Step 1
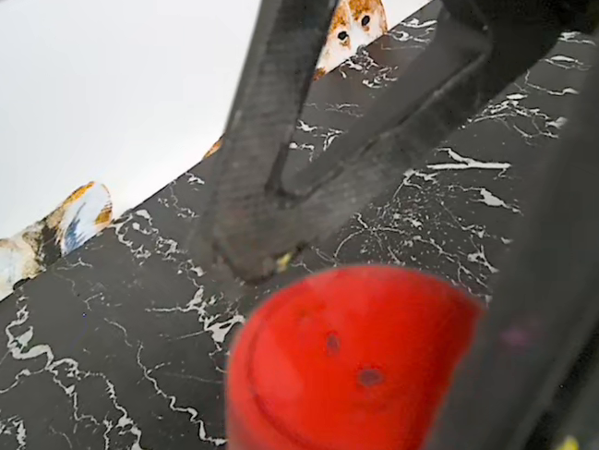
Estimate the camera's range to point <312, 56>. 9.2 cm
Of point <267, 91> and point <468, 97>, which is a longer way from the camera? point <468, 97>
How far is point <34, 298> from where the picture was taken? 64.2 cm
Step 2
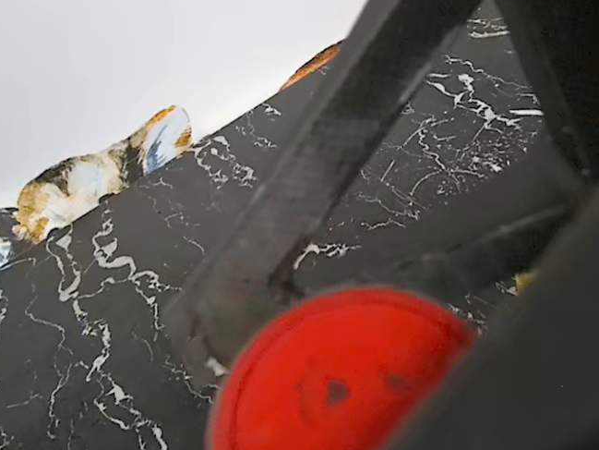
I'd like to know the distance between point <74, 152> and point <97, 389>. 28.2 cm
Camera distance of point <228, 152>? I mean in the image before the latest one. 9.3 cm
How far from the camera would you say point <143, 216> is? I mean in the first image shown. 69.0 cm
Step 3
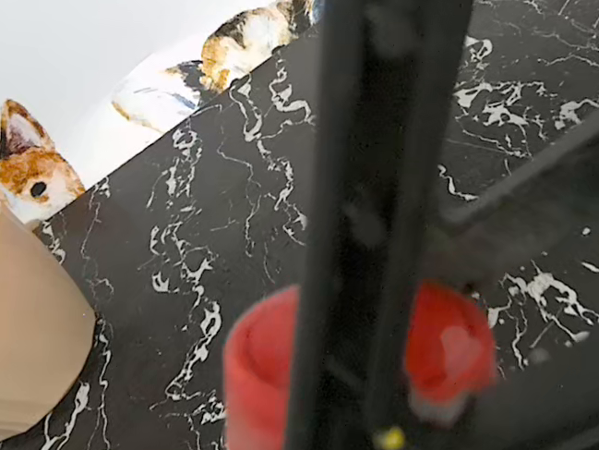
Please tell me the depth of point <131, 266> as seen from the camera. 54.7 cm
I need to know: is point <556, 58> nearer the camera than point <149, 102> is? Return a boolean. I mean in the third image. true
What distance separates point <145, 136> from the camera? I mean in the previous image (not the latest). 71.1 cm
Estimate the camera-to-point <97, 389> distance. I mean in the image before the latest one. 49.0 cm
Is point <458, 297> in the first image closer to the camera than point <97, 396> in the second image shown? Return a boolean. true
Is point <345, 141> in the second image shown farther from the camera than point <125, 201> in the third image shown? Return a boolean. false
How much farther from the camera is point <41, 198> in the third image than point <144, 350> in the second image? 19.5 cm
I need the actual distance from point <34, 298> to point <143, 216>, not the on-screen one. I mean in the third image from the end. 12.1 cm
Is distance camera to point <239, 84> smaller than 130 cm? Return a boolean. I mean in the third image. true
